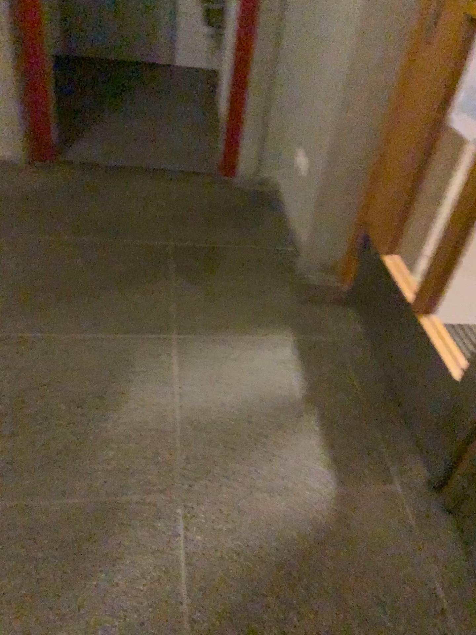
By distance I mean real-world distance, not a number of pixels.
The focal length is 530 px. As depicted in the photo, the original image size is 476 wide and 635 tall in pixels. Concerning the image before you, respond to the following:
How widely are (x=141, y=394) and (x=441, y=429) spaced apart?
3.22 feet

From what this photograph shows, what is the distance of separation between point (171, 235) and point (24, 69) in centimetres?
118

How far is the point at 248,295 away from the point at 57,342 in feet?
2.73

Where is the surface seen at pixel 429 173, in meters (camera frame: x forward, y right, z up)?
(2.05, 0.74, 0.53)

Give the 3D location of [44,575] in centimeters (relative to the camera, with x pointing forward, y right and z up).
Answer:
(131, -48, -66)

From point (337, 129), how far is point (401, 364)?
967mm

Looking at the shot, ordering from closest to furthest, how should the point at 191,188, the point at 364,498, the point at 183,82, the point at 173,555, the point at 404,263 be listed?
the point at 173,555
the point at 364,498
the point at 404,263
the point at 191,188
the point at 183,82

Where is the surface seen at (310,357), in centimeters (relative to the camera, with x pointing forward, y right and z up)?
(208, 29, -18)

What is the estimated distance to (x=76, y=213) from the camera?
2688 mm

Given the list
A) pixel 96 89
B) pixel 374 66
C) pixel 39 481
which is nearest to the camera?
pixel 39 481

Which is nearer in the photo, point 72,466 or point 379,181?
point 72,466

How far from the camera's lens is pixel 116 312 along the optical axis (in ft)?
6.98

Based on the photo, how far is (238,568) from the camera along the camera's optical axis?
4.55 feet

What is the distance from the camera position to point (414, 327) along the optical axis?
5.95 ft

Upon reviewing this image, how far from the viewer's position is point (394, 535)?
1518 millimetres

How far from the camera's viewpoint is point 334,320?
2.28 metres

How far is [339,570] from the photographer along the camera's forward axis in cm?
141

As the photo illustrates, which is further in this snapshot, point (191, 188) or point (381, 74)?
point (191, 188)

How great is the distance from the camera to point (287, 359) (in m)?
2.04

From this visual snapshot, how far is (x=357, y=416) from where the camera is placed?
1861 mm

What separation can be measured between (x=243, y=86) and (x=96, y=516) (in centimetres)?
237

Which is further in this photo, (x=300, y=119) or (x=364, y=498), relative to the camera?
(x=300, y=119)

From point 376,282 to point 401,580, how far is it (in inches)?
44.1
